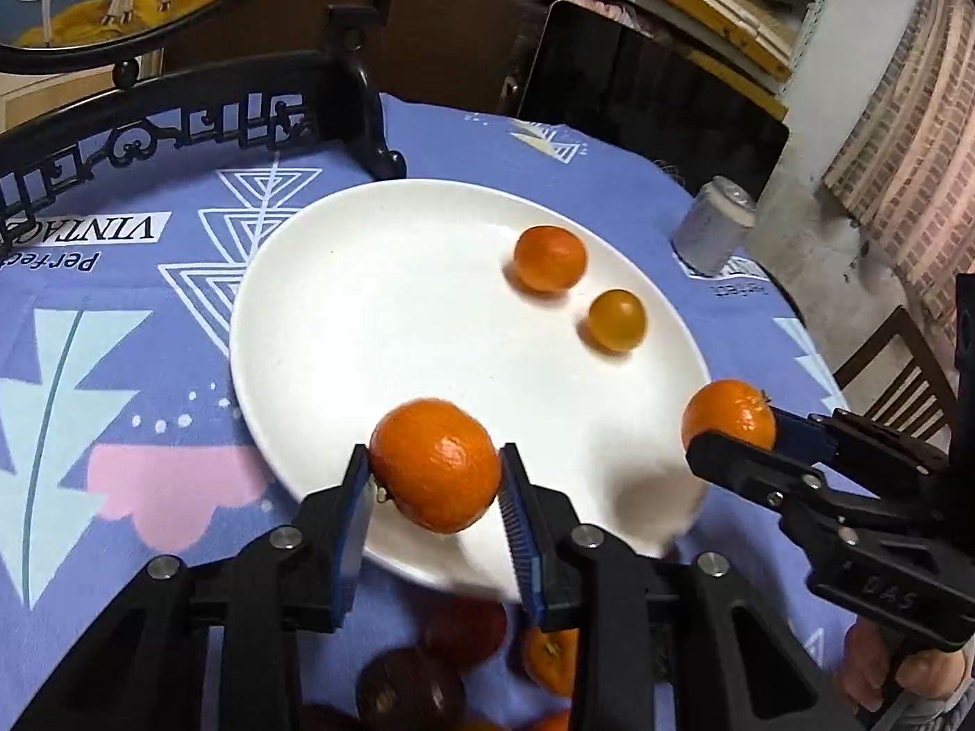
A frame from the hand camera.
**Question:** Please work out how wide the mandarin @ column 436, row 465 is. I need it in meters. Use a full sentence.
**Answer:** The mandarin @ column 436, row 465 is roughly 0.03 meters across.

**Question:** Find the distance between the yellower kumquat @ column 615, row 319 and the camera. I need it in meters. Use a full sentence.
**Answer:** The yellower kumquat @ column 615, row 319 is at a depth of 0.23 meters.

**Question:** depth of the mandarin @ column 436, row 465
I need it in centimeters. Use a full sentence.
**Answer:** The mandarin @ column 436, row 465 has a depth from the camera of 10 centimeters.

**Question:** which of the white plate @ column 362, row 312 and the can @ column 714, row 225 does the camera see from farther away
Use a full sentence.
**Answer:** Of the two, the white plate @ column 362, row 312 and the can @ column 714, row 225, the farther is the can.

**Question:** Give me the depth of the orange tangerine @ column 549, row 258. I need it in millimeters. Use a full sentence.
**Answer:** The range from the camera to the orange tangerine @ column 549, row 258 is 243 millimeters.

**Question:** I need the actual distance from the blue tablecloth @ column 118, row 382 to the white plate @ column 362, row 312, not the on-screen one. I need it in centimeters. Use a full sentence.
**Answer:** The estimated distance from the white plate @ column 362, row 312 to the blue tablecloth @ column 118, row 382 is 13 centimeters.

